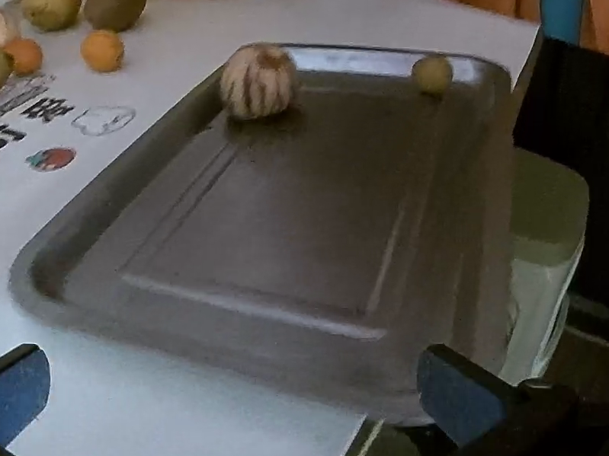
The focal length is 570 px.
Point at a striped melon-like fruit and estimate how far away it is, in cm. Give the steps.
Location: (258, 84)
Endpoints: (220, 82), (296, 82)
Size in the image = 296 - 220 = 76 px
Actual size ≈ 4.7 cm
Distance from the camera = focal length * actual size / size in the image = 570 * 4.7 / 76 = 35.2 cm
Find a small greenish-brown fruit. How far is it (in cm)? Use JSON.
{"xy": [118, 2], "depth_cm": 49.7}
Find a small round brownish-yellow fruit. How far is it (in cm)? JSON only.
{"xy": [101, 46], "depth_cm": 42.9}
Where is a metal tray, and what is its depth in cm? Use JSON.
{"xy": [296, 253], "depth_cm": 25.5}
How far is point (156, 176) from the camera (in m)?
0.316
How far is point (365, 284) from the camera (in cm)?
23.4
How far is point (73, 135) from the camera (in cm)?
36.2
